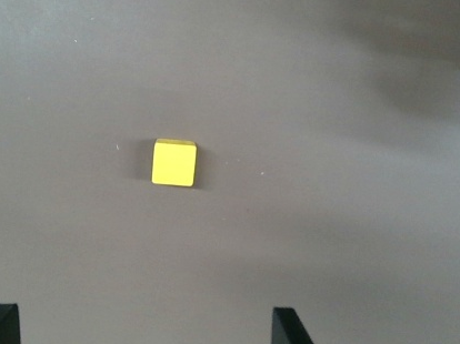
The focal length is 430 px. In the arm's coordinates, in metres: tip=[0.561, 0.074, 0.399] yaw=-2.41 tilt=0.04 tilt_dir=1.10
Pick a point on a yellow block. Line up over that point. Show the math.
Yellow block: at (173, 157)
Spot straight below the gripper: (177, 172)
Error right in the picture ≈ -0.003 m
Error up in the picture ≈ 0.019 m
Picture right, in the arm's axes = (cos(yaw), sin(yaw)) = (cos(-2.41), sin(-2.41)) = (-0.744, -0.668)
Picture up, in the arm's axes = (-sin(yaw), cos(yaw)) = (0.668, -0.744)
Move = error right × picture right + error up × picture up = -0.003 × (-0.744, -0.668) + 0.019 × (0.668, -0.744) = (0.015, -0.012) m
Target = tip + move = (0.561, 0.074) + (0.015, -0.012) = (0.576, 0.062) m
Length of the move = √(0.015² + (-0.012)²) = 0.019 m
Already lined up (within 0.02 m)? 0.019 < 0.02, so yes
